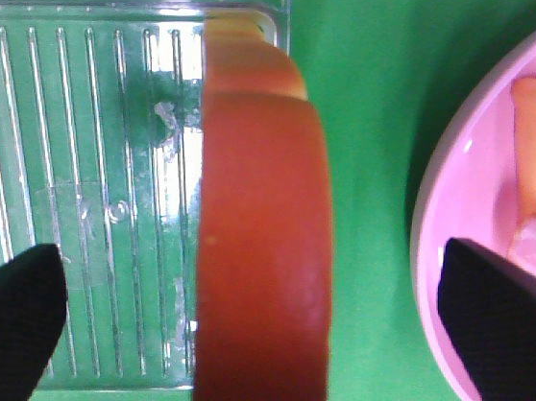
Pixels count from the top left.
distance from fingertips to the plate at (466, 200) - 0.12 m
